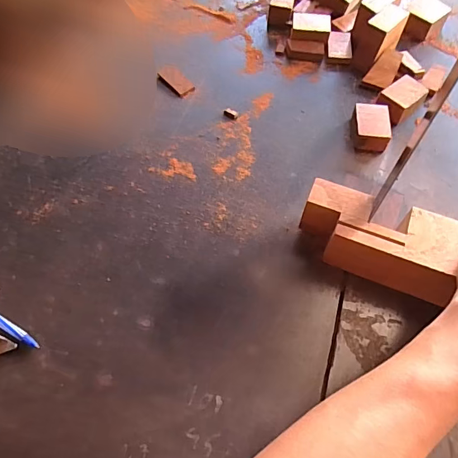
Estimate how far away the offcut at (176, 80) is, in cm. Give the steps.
Edges: (161, 68), (188, 94)
Actual size ≈ 4.6 cm
Apparent size = sqrt((188 - 161)^2 + (94 - 68)^2) = 37 px
Focal length ≈ 400 px
Distance from the camera = focal length * actual size / apparent size = 400 * 4.6 / 37 = 49.7 cm
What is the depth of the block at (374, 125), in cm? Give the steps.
Edges: (372, 104), (372, 152)
Actual size ≈ 5.4 cm
Apparent size = 152 - 104 = 48 px
Distance from the camera = focal length * actual size / apparent size = 400 * 5.4 / 48 = 45.0 cm
